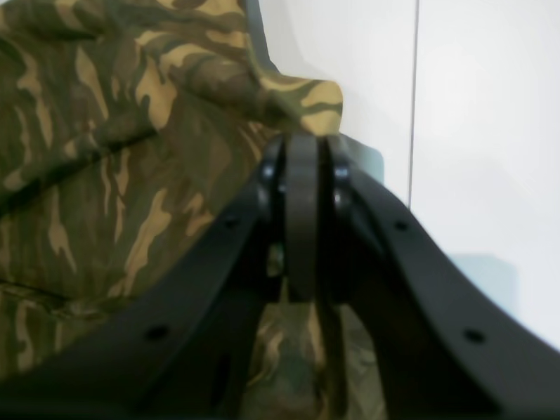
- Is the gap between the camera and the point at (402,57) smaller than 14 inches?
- yes
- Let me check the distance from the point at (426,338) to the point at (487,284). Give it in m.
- 0.141 meters
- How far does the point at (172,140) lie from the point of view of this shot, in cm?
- 21.0 centimeters
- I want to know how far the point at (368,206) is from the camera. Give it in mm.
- 87 millimeters
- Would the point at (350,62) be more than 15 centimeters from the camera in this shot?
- yes
